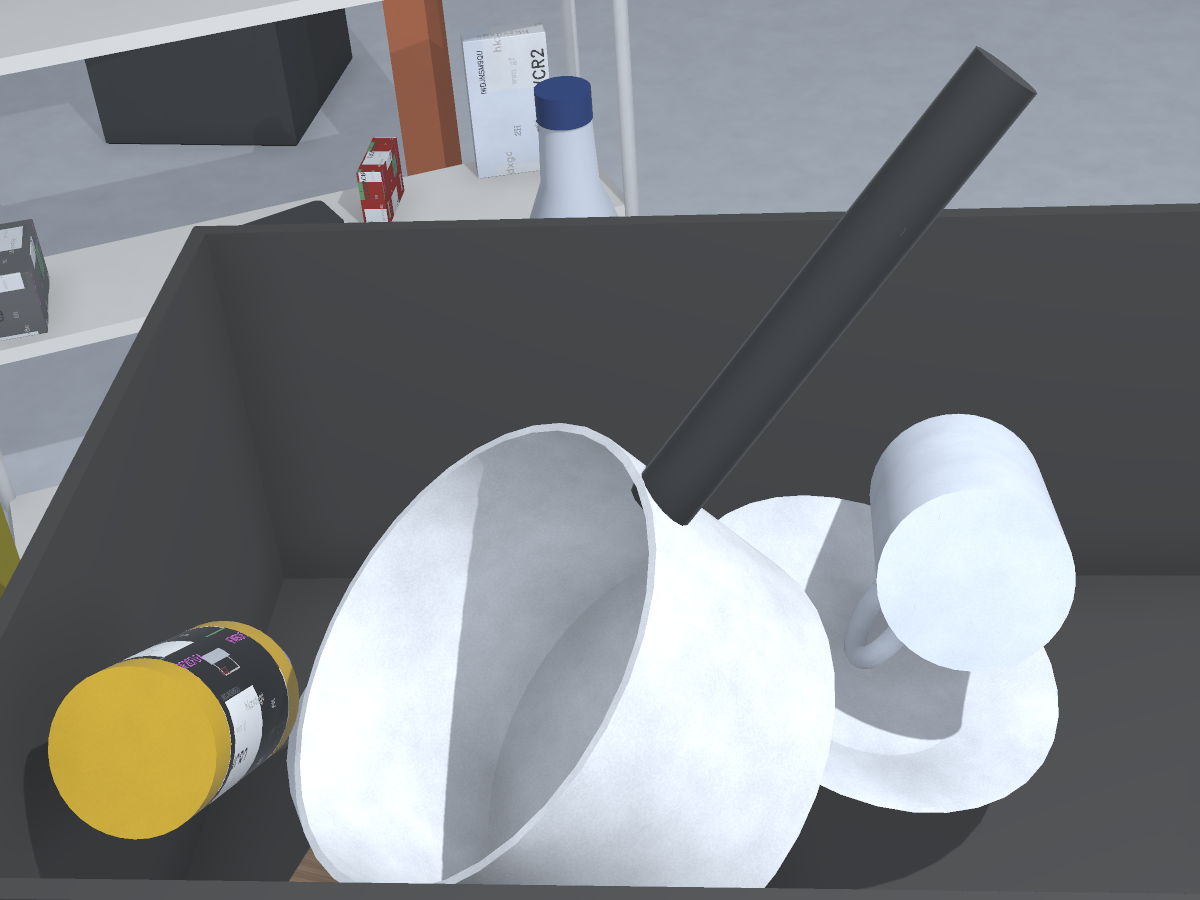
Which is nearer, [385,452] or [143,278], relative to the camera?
[385,452]

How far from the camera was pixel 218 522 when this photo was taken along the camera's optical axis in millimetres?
837

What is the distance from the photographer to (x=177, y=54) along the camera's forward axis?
9.276 ft

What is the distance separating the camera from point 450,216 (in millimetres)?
1987

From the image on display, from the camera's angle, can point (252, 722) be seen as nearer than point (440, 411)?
Yes

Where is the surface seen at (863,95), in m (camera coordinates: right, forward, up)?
(0.446, 2.918, 0.601)

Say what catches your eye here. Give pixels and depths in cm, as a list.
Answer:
- pot [553, 604]: 67.9 cm
- mug [962, 550]: 68.2 cm

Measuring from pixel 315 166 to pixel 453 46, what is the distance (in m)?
0.496

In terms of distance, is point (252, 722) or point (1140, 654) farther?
point (1140, 654)

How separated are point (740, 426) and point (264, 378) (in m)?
0.402

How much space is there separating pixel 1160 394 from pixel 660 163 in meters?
1.984

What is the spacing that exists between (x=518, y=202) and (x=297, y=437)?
115.0cm

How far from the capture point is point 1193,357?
824 mm

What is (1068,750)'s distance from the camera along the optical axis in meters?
0.812

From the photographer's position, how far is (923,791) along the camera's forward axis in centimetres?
70.8

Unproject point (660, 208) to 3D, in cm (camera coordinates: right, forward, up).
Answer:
(9.3, 264.7, 37.1)

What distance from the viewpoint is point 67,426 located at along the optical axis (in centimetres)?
227.5

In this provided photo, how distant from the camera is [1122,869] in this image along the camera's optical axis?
2.476 ft
